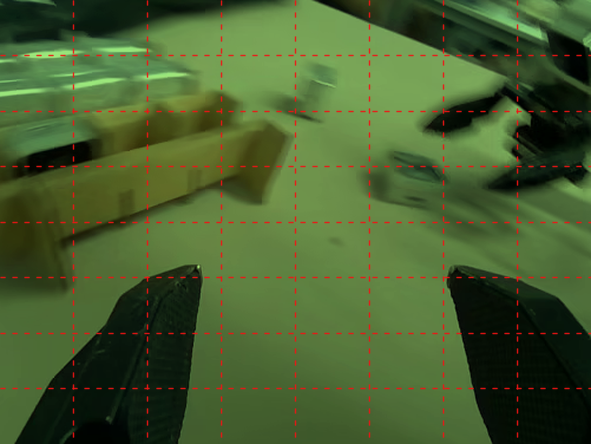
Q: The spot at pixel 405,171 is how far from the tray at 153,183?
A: ~18.4 centimetres
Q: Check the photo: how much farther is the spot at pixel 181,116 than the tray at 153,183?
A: ~3.7 centimetres
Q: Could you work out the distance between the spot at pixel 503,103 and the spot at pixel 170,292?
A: ~37.2 centimetres
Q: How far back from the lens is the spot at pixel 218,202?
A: ~28.3 centimetres
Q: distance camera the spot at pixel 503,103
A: ~38.2 centimetres
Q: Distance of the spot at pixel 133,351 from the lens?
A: ~6.4 centimetres
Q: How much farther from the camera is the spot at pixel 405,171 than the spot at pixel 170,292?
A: ~25.9 centimetres
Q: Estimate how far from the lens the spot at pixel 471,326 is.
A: ~9.3 centimetres
